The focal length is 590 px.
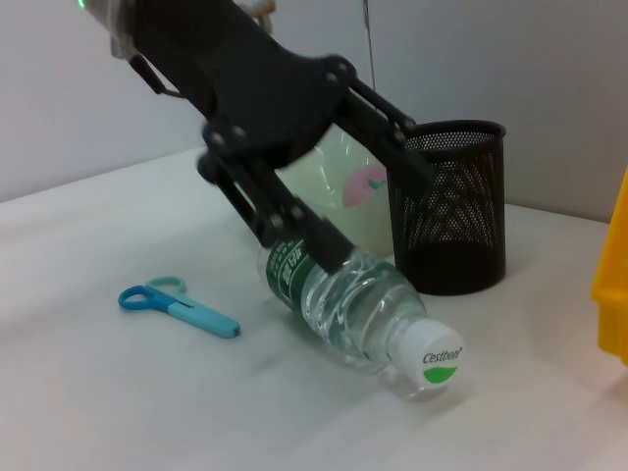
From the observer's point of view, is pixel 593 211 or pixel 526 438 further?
pixel 593 211

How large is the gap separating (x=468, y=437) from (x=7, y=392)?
11.05 inches

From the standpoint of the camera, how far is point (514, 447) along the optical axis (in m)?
0.28

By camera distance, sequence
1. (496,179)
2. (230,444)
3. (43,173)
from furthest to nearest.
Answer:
(43,173)
(496,179)
(230,444)

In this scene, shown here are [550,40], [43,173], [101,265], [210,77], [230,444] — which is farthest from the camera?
[43,173]

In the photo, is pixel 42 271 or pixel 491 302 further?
pixel 42 271

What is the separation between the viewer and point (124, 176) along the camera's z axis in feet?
2.81

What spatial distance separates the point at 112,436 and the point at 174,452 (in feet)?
0.14

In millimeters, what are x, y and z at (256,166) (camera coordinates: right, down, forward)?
(-28, -30, 256)

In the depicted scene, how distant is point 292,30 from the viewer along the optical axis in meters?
0.73

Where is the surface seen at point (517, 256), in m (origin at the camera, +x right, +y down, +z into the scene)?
(0.151, 0.015, 0.458)

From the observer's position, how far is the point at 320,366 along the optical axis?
0.36 m

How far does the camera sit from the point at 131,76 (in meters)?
0.88

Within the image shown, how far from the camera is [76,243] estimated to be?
61.4 cm

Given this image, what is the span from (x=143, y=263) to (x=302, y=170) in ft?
0.61

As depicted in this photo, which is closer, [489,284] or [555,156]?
[489,284]

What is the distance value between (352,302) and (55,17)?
69.7 cm

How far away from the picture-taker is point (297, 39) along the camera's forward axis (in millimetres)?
723

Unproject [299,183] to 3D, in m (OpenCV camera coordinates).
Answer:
(-0.022, -0.055, 0.615)

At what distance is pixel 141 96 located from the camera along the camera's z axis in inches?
35.32

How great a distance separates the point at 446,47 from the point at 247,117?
35.0 cm

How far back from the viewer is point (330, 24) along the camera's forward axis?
0.67 m

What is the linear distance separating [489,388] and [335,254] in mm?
127
